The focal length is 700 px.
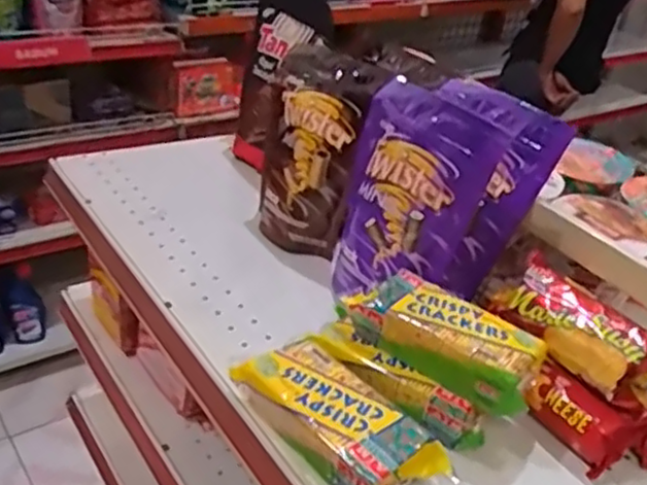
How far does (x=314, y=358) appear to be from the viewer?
1.845ft

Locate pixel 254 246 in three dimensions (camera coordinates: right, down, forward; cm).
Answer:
(-10.3, 0.7, 105.4)

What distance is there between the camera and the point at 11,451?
1662mm

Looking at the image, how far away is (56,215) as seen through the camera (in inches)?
72.42

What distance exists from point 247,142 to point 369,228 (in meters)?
0.302

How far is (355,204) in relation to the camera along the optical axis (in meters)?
0.693

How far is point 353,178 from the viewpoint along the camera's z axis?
702 millimetres

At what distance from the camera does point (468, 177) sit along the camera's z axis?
1.986 ft

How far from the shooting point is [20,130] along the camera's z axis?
65.72 inches

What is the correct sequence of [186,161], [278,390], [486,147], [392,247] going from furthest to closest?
[186,161]
[392,247]
[486,147]
[278,390]

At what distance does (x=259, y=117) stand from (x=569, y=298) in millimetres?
466

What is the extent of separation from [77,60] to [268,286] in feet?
2.819

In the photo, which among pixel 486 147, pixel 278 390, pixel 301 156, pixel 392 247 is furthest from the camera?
pixel 301 156

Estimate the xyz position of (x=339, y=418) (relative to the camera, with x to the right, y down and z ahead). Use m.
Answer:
(0.012, 0.130, 0.514)

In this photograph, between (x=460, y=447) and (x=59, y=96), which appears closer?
(x=460, y=447)

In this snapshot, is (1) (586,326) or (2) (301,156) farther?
(2) (301,156)

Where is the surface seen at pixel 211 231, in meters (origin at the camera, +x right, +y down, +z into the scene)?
(-0.162, -0.015, 1.015)

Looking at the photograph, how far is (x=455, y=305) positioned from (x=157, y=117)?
4.931ft

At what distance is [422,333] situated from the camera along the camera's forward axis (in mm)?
556

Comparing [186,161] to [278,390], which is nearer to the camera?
[278,390]

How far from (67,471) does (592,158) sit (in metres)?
1.404

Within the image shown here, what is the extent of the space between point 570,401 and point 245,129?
52.5 centimetres

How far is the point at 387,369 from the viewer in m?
0.572
